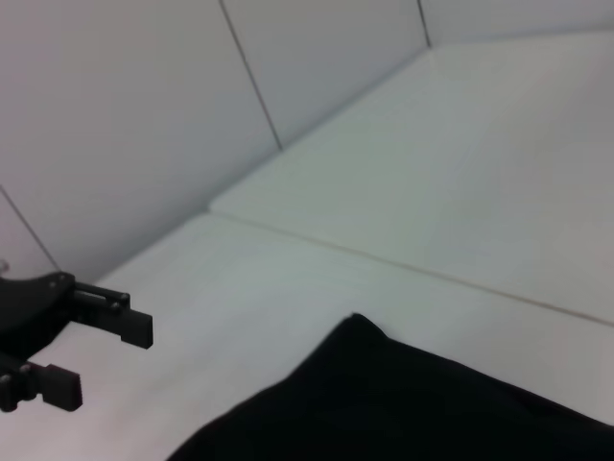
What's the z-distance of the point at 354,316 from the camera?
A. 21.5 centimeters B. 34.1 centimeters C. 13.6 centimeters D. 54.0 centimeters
D
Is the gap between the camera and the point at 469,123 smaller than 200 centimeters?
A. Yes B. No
A
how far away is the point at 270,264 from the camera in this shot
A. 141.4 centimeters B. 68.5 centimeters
B
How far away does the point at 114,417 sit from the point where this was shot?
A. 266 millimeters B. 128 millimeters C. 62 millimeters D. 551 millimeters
D
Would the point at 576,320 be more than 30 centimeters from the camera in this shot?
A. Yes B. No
A
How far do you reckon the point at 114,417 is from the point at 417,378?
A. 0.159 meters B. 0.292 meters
B
